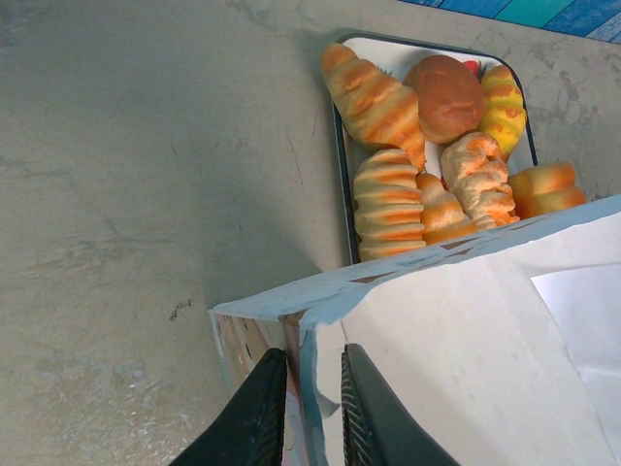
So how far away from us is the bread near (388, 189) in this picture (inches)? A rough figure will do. 13 inches
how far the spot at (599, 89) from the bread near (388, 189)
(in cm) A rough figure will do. 46 centimeters
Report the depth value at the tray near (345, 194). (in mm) 361 millimeters
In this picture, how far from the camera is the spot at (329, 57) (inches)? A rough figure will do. 14 inches
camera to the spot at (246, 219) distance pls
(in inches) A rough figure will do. 13 inches
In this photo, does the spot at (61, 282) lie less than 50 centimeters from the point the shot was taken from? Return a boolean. True
